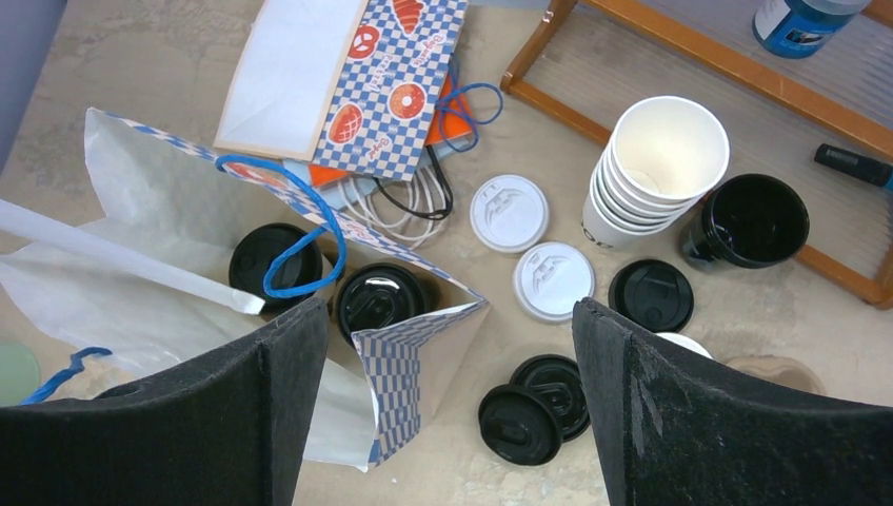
tool tip to the glossy black plastic lid near (547, 374), distance please
346 mm
In the direction the fingers point, how far is the blue-checked paper bag near (184, 210) ahead of the jaws?
174 mm
By how much, and which way, is the blue-checked paper bag near (184, 210) off to the side of the gripper?
left by 212 mm
